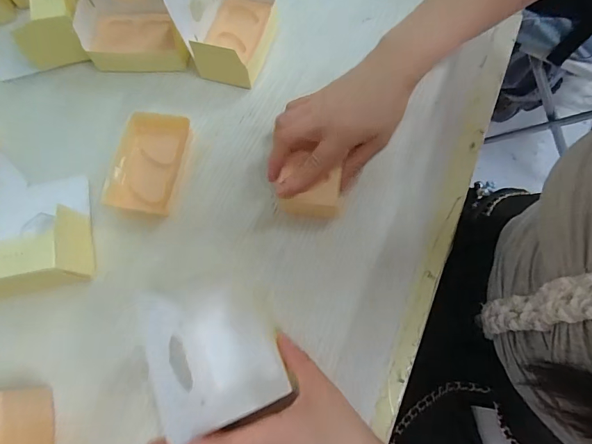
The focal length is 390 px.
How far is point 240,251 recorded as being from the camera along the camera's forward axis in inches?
14.25

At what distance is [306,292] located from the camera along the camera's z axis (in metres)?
0.351

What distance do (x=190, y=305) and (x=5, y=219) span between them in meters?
0.202

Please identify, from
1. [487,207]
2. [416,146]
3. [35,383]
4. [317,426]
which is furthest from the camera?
[487,207]

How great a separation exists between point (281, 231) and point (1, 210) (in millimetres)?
271

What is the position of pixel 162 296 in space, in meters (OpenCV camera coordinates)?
(-0.117, 0.064, 0.348)

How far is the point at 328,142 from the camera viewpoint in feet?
1.099

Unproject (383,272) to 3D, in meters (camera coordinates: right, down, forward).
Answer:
(0.079, 0.045, 0.355)

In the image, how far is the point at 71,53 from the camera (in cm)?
42.1

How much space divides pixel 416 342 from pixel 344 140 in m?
0.183

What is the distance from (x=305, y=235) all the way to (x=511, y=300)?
186 millimetres

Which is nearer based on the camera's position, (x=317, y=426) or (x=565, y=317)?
(x=565, y=317)

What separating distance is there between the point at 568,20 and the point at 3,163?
91.1 centimetres

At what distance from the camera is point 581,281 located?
227 mm

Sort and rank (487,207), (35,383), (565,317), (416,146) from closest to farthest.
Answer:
(565,317)
(35,383)
(416,146)
(487,207)

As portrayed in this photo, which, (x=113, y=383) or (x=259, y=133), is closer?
(x=113, y=383)

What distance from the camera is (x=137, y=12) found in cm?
42.0

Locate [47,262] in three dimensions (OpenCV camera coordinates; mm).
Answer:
(-191, 31, 306)

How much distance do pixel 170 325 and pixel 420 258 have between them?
0.744ft

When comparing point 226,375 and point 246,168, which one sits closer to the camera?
point 226,375

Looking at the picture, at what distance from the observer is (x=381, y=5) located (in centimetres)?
44.6

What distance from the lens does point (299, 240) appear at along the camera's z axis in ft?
1.196

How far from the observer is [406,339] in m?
0.335
